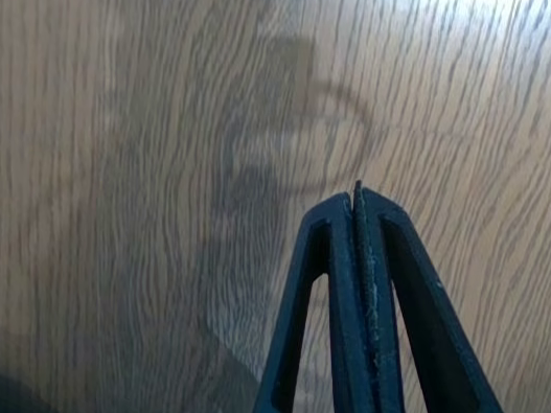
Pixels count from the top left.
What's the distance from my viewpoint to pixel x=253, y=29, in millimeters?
Looks like 425 millimeters.
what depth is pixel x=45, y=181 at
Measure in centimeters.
Roughly 47.1 centimeters.
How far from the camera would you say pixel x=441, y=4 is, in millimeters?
410 millimeters from the camera.
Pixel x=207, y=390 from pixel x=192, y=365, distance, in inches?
It comes to 0.9 inches.
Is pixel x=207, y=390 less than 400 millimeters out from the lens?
No
